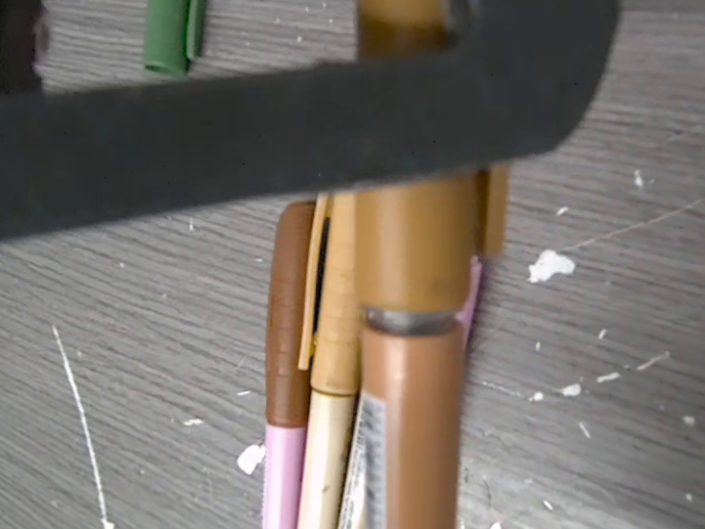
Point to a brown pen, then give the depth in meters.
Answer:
(408,491), 0.079 meters

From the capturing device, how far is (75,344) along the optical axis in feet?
0.824

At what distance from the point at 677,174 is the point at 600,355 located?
0.139 feet

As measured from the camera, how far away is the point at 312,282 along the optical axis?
18.5cm

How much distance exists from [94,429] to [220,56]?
127 millimetres

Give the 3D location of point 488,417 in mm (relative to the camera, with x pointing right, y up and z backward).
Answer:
(35, -37, -171)

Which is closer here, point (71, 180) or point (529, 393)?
point (71, 180)

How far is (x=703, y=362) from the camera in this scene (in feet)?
0.480

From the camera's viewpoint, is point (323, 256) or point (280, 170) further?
point (323, 256)

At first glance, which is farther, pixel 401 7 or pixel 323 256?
pixel 323 256

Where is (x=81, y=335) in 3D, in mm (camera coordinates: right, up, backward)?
(-95, -24, -250)

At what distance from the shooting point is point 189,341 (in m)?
0.223

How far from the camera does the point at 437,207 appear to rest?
0.071 m

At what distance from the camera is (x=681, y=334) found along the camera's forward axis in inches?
5.86

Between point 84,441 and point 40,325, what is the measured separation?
0.146ft

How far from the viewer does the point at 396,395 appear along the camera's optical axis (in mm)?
76

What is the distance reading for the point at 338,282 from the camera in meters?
0.181

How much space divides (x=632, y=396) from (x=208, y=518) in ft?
0.444
